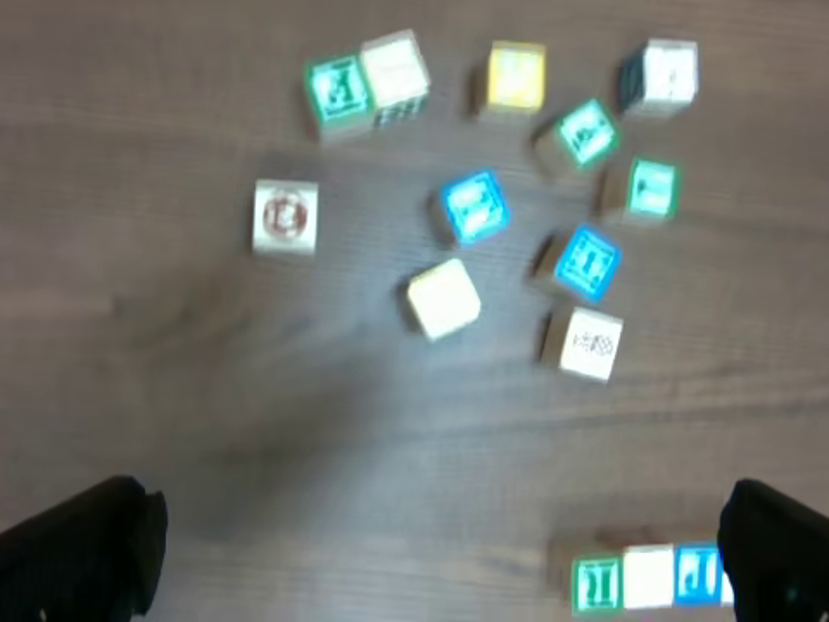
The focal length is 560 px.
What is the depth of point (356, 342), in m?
0.314
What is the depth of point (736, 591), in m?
0.086
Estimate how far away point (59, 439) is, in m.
0.286
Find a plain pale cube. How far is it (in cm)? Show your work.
Location: (444, 299)
Opposite edges: (429, 270), (458, 329)
Span in the image = sqrt((458 - 429)^2 + (329 - 270)^2) = 66 px
True span: about 3.4 cm
Distance = focal length * true span / span in the image = 560 * 3.4 / 66 = 28.8 cm
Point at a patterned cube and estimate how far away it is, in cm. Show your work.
Location: (658, 75)
Opposite edges: (619, 78), (696, 78)
Span in the image = 696 - 619 = 77 px
True span: about 4.3 cm
Distance = focal length * true span / span in the image = 560 * 4.3 / 77 = 31.3 cm
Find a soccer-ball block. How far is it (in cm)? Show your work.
Location: (575, 145)
Opposite edges: (542, 166), (613, 119)
Span in the image = sqrt((613 - 542)^2 + (166 - 119)^2) = 85 px
True span: about 4.5 cm
Distance = focal length * true span / span in the image = 560 * 4.5 / 85 = 29.6 cm
